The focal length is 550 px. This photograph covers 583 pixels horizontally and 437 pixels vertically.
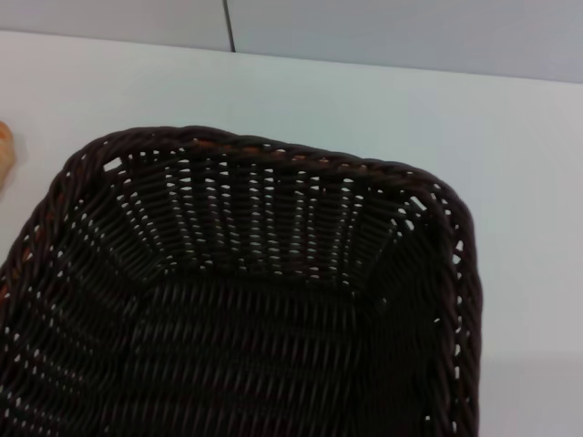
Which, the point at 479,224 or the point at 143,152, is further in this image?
the point at 479,224

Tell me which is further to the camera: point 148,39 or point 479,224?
point 148,39

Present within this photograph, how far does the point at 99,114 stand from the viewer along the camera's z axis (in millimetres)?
456

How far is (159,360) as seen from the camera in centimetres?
33.3

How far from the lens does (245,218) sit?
327 mm

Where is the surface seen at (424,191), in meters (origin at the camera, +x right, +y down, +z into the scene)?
(0.064, -0.014, 0.276)

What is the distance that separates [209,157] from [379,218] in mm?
98

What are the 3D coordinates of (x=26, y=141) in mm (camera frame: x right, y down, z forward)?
(-213, -62, 438)

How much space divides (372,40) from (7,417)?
376 mm

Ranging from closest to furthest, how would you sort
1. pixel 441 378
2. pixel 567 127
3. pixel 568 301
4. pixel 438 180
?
pixel 441 378
pixel 438 180
pixel 568 301
pixel 567 127

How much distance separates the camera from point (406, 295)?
29.4 cm

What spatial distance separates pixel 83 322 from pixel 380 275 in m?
0.170

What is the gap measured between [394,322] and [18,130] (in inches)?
13.25

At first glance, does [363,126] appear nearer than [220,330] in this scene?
No

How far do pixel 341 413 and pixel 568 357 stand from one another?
145 millimetres

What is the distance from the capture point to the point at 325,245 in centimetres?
33.4

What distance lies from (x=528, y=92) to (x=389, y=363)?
29.7 cm

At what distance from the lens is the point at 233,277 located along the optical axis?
0.362m

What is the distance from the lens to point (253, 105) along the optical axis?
465mm

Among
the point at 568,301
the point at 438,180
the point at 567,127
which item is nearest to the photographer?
the point at 438,180

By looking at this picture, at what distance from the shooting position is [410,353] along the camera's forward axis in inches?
10.46

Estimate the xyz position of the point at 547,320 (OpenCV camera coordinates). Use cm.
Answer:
(15.8, 6.4, 35.2)

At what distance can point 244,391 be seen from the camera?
321 mm
